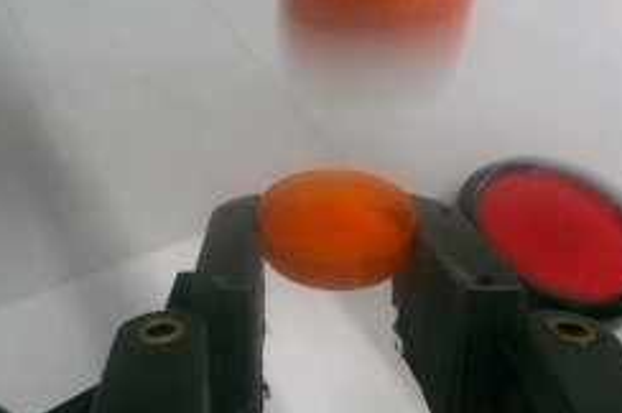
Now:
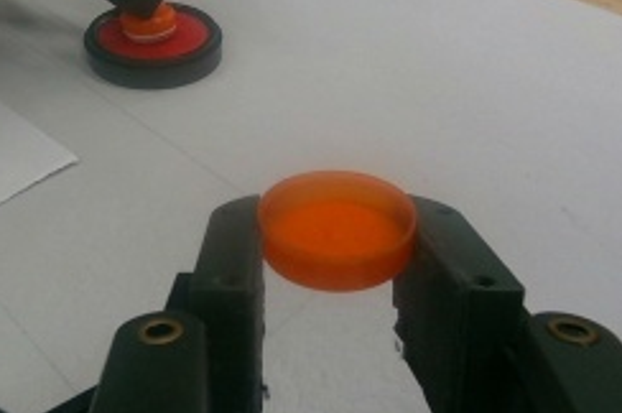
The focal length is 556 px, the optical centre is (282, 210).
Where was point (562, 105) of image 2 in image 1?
out of view
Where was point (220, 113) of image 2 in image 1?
out of view
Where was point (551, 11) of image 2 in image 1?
out of view
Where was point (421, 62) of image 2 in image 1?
out of view
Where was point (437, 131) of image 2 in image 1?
out of view
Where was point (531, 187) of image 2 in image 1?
out of view
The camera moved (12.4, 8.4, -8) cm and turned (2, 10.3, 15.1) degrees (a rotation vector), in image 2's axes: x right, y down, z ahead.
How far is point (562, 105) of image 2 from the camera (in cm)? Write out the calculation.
Same point in image 1: out of view, so can't triangulate
Depth by eye ≈ 27.6 cm
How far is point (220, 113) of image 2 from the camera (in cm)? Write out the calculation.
Same point in image 1: out of view, so can't triangulate
Depth by eye ≈ 25.5 cm
